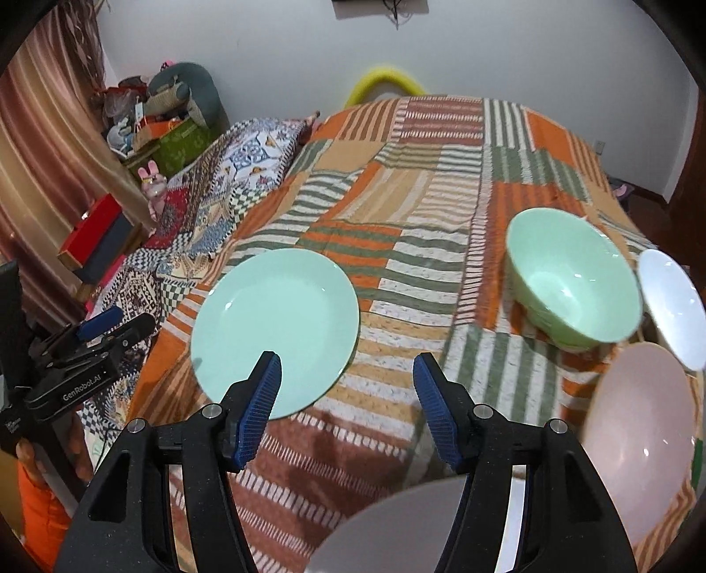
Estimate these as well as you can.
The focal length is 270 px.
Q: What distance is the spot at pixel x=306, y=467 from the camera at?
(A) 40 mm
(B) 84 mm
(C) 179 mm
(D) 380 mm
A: C
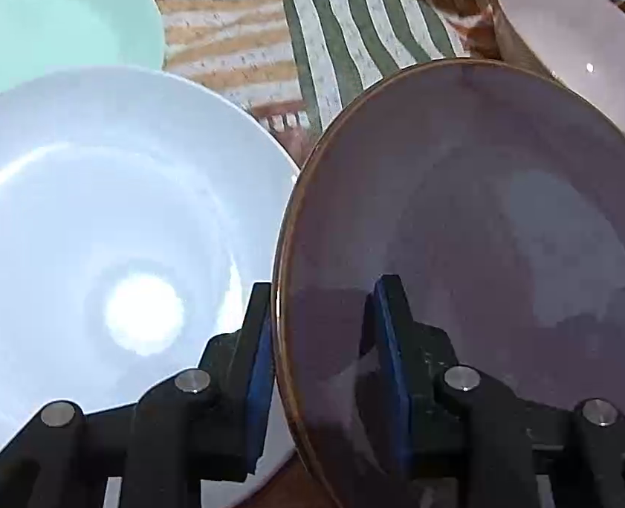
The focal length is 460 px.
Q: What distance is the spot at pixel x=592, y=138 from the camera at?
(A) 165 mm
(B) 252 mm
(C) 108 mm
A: A
